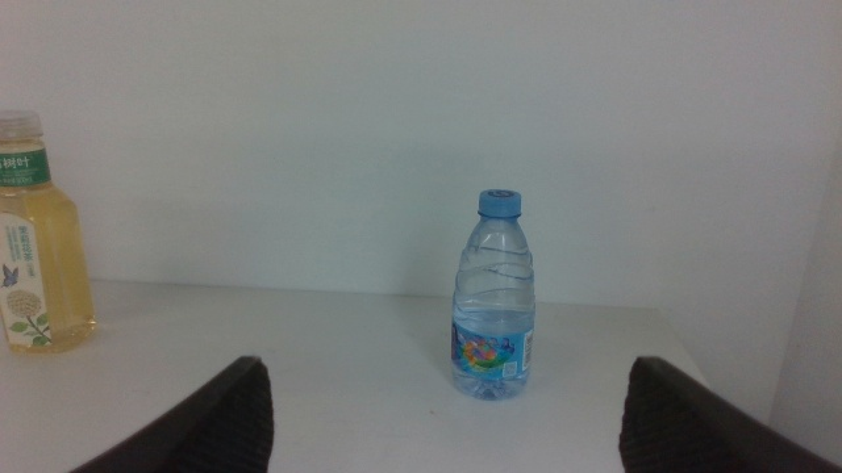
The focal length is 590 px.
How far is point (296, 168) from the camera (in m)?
0.65
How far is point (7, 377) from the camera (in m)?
0.50
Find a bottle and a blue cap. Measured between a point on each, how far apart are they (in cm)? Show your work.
Bottle: at (492, 327), depth ≈ 46.0 cm
Blue cap: at (497, 199), depth ≈ 43.9 cm
Gap across the image ≈ 9.8 cm
Depth gap = 46.0 - 43.9 = 2.1 cm
Straight-line distance = sqrt(gap across the image^2 + depth gap^2) = sqrt(9.8^2 + 2.1^2) = 10.0 cm
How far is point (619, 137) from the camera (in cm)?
60.5
